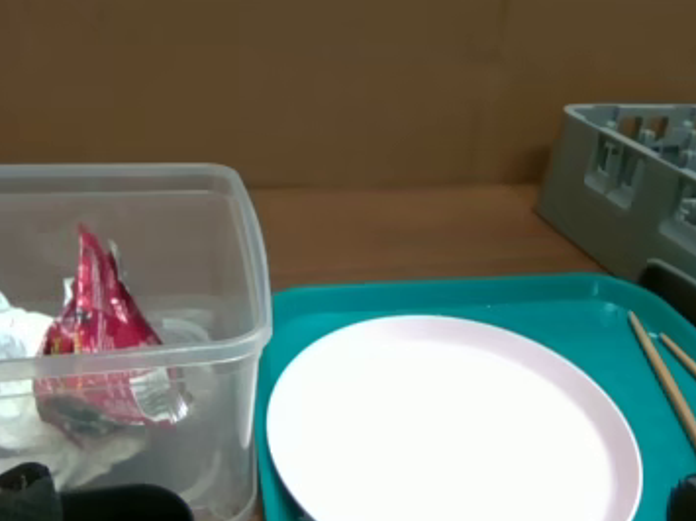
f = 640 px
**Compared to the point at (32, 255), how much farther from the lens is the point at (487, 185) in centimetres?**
30.5

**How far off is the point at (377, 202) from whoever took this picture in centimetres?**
61.2

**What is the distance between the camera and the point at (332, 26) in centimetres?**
55.9

